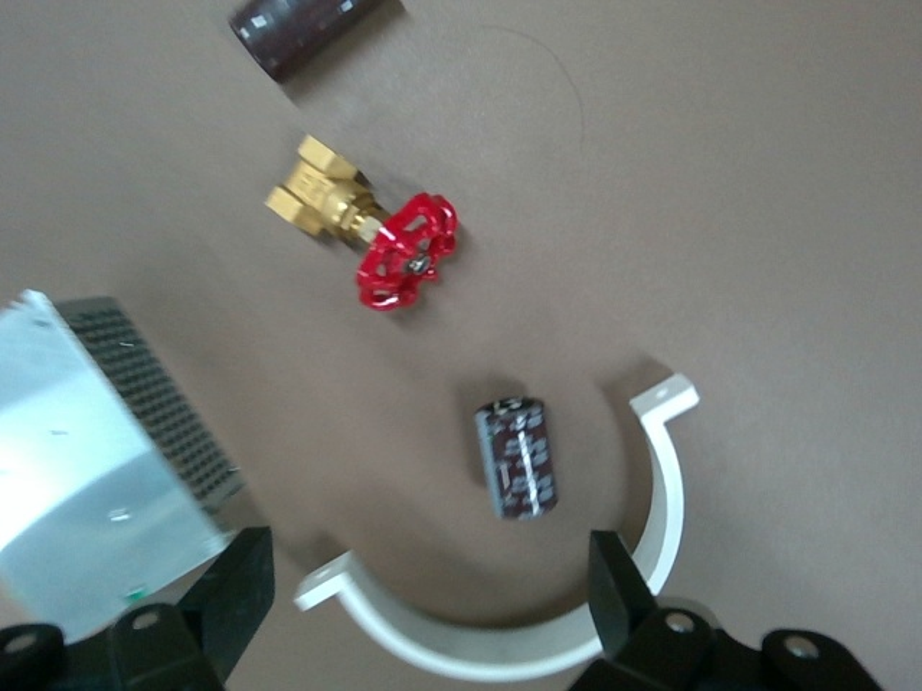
1. Suppose someone pokes the white clamp so it slides right in the picture; does it go toward the centre or away from the centre of the frame?
away from the centre
2. If the items were numbered upward starting from the bottom of the picture, which of the dark brown cylinder at (303, 29) or the red-handled valve gets the smaller number?
the red-handled valve
3. Which way does the white clamp slide in the picture if it's pulled toward the dark brown cylinder at (303, 29), right or left?
left
4. If the dark brown cylinder at (303, 29) is the target, is a leftward correction in the camera view the wrong move?
no
5. In a top-to-bottom list of what's in the photo, would the red-handled valve be placed after the dark brown cylinder at (303, 29)?
yes
